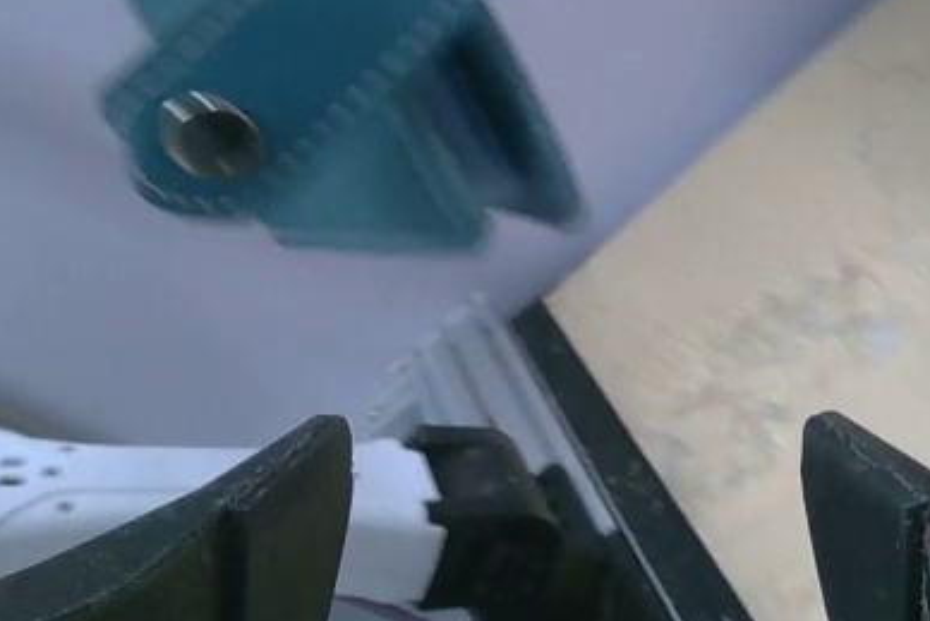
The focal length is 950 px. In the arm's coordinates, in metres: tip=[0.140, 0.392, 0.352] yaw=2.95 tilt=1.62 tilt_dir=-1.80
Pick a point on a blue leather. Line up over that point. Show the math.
Blue leather: pixel (329, 13)
Where the gripper would land: (574, 431)
Offset right in the image ≈ 0.013 m (measured parallel to the ground, though from here the point appears left of the landing spot)
Offset up in the image ≈ 0.011 m
Image right, in the arm's axes = (cos(yaw), sin(yaw)) = (cos(2.95), sin(2.95)) = (-0.982, 0.190)
Image up, in the arm's axes = (-sin(yaw), cos(yaw)) = (-0.190, -0.982)
Move = offset right × image right + offset up × image up = 0.013 × (-0.982, 0.190) + 0.011 × (-0.190, -0.982) = (-0.015, -0.008) m
New position = tip + move = (0.140, 0.392) + (-0.015, -0.008) = (0.125, 0.384) m
Distance to move = √((-0.015)² + (-0.008)²) = 0.017 m
Already lined up (within 0.02 m)? 0.017 < 0.02, so yes
